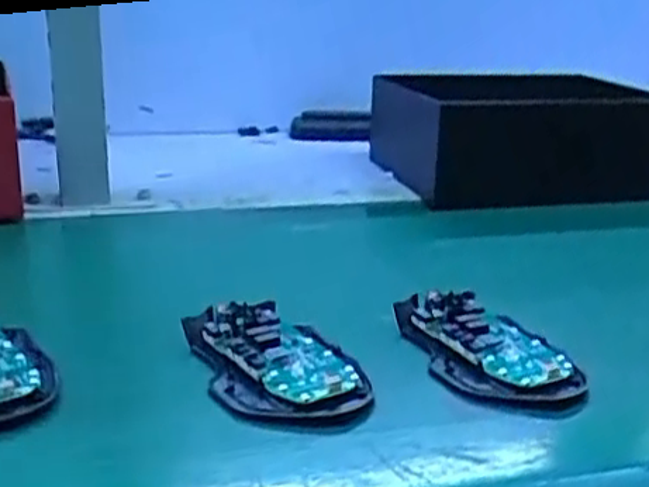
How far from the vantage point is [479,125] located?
71.0 cm

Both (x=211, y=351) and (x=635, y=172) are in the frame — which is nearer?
(x=211, y=351)

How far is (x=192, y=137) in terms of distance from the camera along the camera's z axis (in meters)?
0.957

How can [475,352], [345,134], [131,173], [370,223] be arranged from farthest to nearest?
[345,134], [131,173], [370,223], [475,352]

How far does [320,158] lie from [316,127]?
59 millimetres

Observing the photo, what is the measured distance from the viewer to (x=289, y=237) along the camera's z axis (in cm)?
68.0

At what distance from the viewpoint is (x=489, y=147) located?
71.8 cm

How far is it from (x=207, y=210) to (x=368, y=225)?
125 mm

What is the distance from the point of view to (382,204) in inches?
28.32

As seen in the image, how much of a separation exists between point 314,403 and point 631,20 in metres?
0.744

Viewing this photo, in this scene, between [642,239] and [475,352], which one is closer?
[475,352]

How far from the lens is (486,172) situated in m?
0.723

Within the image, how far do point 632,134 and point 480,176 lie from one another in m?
0.134

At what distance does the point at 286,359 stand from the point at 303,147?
0.493 metres

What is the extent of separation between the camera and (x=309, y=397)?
403 mm

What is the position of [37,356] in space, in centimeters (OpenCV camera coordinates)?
(-13.9, 5.5, 43.2)

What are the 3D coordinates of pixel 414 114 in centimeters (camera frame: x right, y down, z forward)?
(7.3, -10.5, 71.8)

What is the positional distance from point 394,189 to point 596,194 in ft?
0.559

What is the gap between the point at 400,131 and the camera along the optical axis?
756 millimetres

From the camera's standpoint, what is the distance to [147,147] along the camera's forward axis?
932mm

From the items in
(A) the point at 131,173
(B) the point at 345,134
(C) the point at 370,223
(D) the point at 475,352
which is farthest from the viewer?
(B) the point at 345,134

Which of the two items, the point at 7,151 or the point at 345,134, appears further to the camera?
the point at 345,134

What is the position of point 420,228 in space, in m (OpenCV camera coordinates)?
(0.073, -0.011, 0.674)
